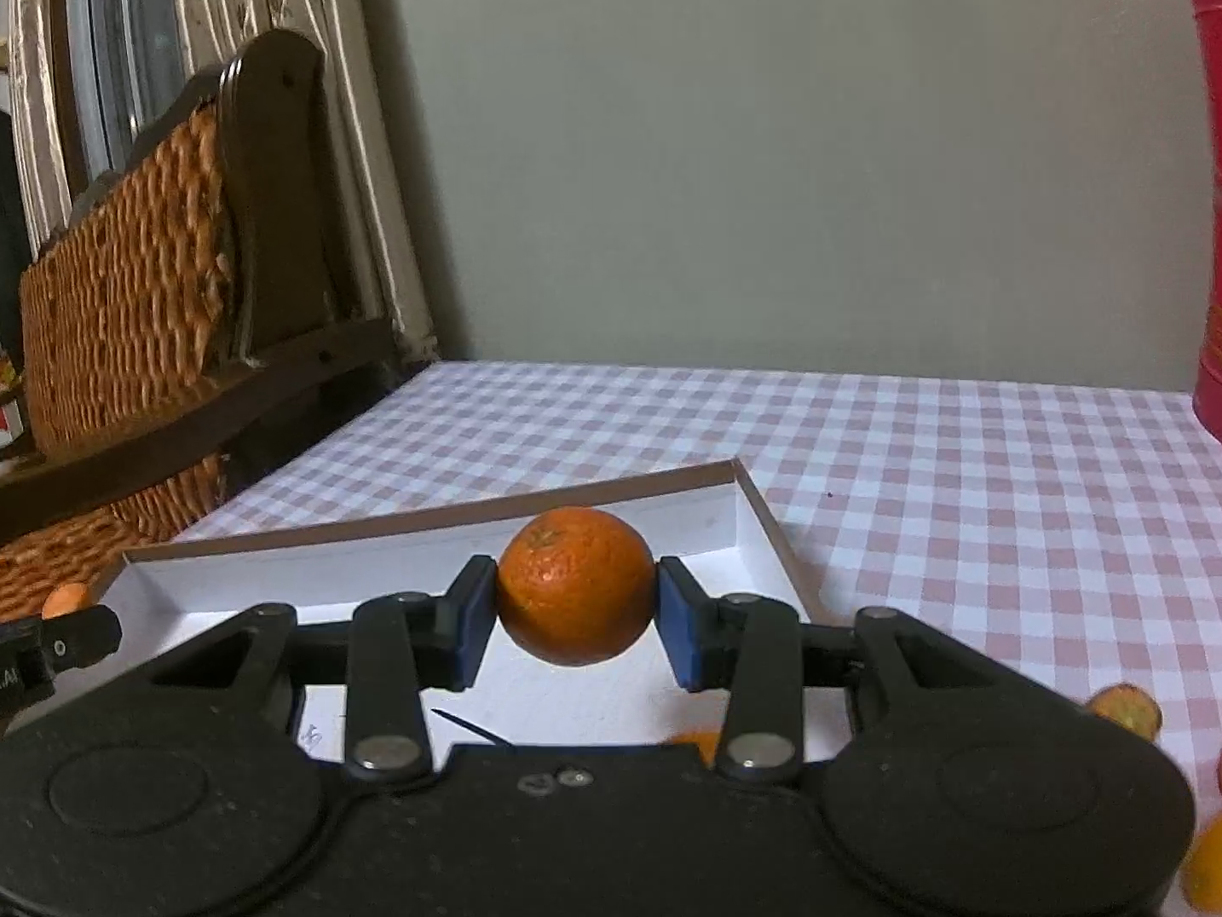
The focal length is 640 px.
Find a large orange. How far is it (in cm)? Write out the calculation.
Location: (579, 573)
Endpoints: (497, 586), (654, 586)
Span in pixels = 654 − 497 = 157 px
Real span ≈ 3.3 cm
Distance from the camera = focal length × real span ÷ span in pixels = 640 × 3.3 ÷ 157 = 13.5 cm
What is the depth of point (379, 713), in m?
0.06
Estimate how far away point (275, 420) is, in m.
0.54
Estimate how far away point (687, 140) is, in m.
0.47
